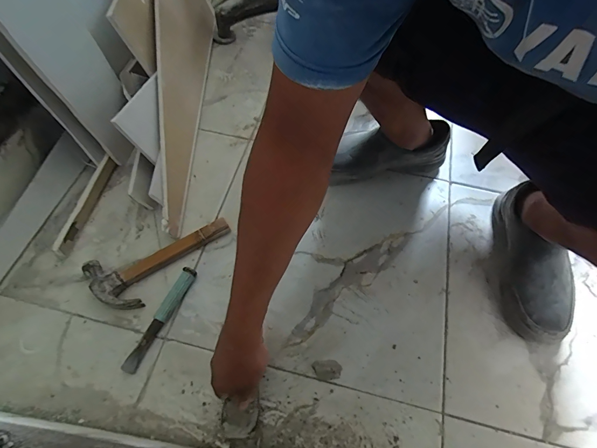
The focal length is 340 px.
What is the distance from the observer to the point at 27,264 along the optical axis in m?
0.545

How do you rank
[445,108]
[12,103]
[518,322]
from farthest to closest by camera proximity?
[12,103], [518,322], [445,108]

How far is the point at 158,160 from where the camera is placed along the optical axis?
22.36 inches

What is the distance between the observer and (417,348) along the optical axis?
0.499 m

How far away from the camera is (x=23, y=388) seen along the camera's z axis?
457mm

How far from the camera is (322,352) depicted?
490 millimetres

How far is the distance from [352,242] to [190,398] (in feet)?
1.103

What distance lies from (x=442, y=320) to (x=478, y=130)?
0.934 feet

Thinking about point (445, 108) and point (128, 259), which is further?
point (128, 259)

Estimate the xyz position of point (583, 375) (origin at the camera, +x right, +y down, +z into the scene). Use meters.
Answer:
(0.418, 0.222, 0.493)

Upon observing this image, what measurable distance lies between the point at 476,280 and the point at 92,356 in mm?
598

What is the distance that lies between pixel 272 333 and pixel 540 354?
0.401 metres

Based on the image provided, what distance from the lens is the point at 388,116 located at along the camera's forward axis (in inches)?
21.09

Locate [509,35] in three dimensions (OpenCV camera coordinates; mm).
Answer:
(150, -134, 238)

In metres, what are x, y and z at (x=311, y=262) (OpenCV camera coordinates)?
(0.021, 0.064, 0.556)

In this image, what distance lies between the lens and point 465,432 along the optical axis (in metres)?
0.450

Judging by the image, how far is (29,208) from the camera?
0.558 meters

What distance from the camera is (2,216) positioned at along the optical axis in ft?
1.812

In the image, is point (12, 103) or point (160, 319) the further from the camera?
point (12, 103)

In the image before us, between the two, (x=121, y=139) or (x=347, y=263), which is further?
(x=121, y=139)

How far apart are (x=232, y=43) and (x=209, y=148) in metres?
0.356

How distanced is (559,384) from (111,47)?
89.3 cm

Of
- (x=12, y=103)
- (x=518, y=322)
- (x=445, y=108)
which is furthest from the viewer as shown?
(x=12, y=103)
